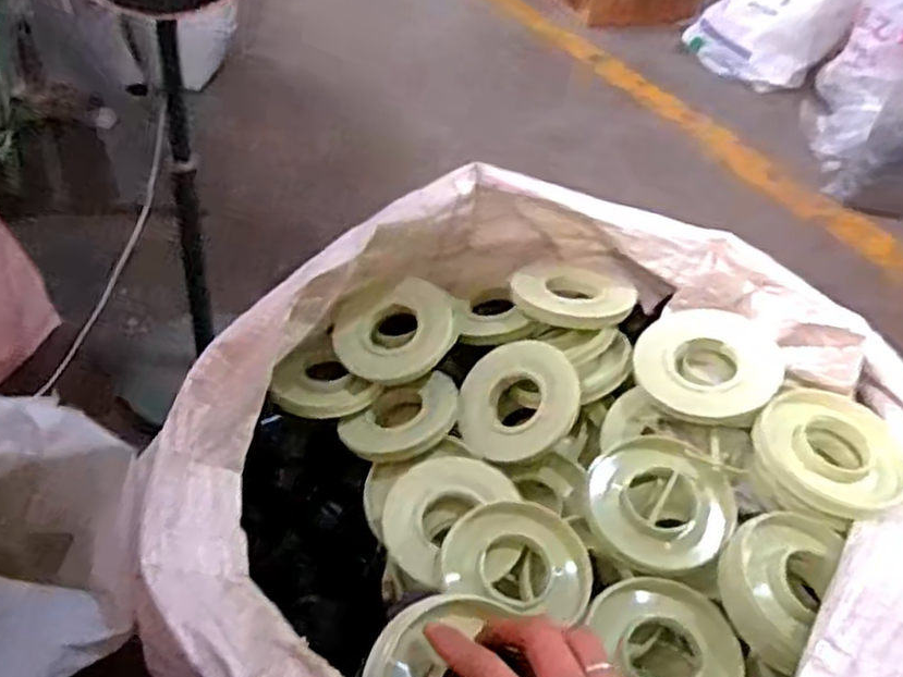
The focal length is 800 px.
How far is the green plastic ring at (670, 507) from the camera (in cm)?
74.3
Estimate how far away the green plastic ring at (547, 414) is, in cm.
82.4
